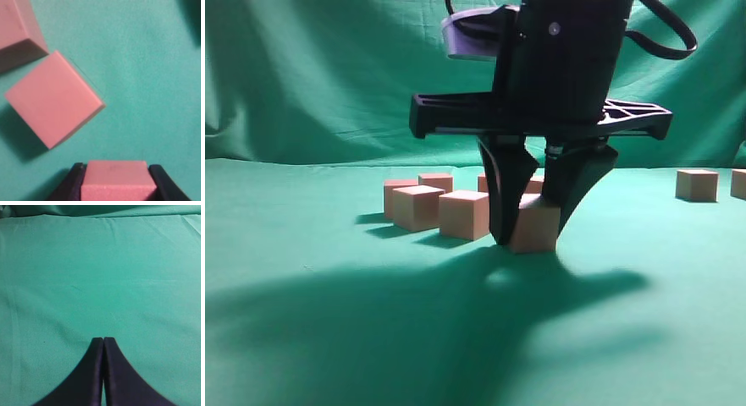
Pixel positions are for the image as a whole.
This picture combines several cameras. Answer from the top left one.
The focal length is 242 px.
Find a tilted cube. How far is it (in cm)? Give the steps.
Location: (53, 99)
Endpoints: (27, 124), (81, 77)
Span in pixels = √((81 − 27)² + (124 − 77)²) = 72 px
Real span ≈ 3.0 cm
Depth = focal length × real span ÷ span in pixels = 242 × 3.0 ÷ 72 = 10.1 cm
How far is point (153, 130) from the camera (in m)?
0.132
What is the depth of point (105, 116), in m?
0.132
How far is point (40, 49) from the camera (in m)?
0.119
